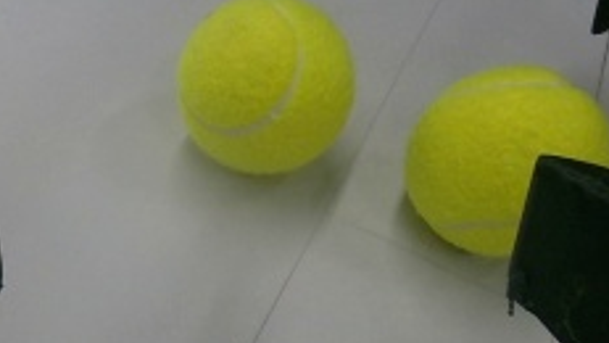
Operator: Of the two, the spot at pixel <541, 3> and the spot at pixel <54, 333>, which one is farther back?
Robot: the spot at pixel <541, 3>
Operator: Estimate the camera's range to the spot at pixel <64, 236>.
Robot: 197 millimetres
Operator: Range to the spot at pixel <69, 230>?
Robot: 199 millimetres
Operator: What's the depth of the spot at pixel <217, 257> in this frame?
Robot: 206 millimetres
